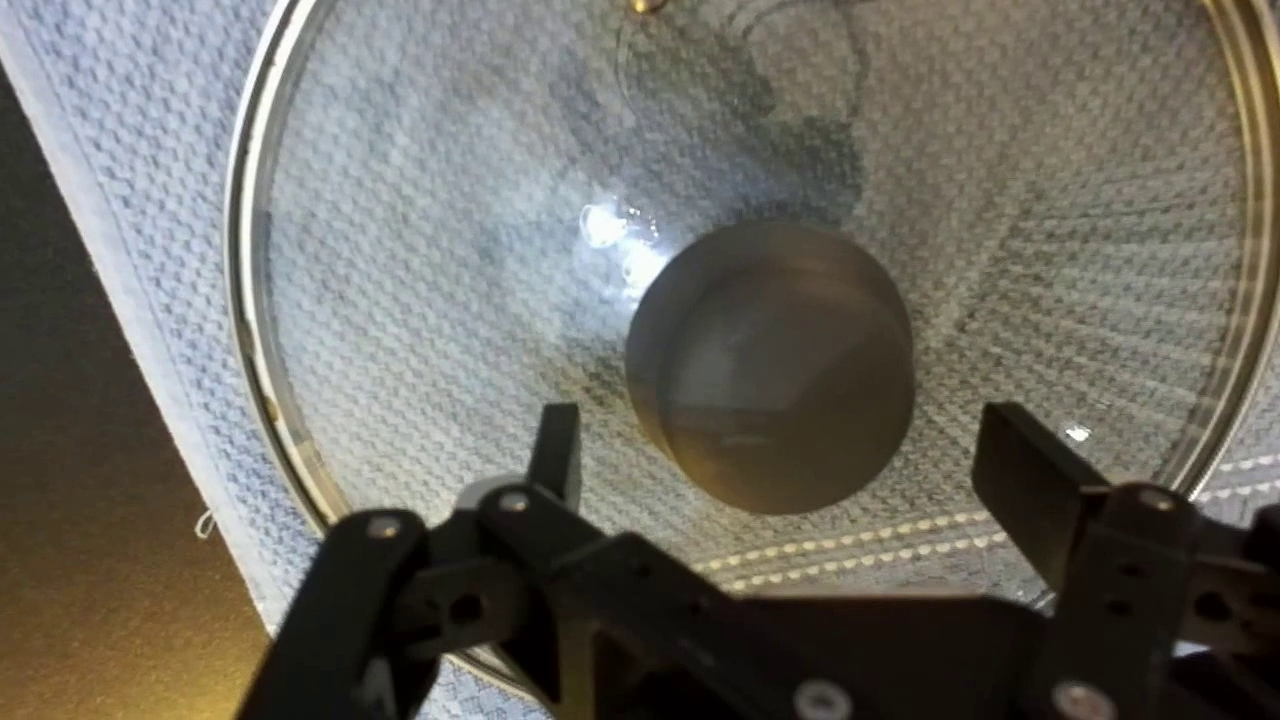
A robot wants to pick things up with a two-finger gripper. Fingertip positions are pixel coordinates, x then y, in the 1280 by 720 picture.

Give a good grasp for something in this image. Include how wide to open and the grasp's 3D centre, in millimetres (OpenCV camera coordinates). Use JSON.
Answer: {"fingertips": [[597, 415], [933, 256]], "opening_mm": 84, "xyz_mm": [26, -5, 168]}

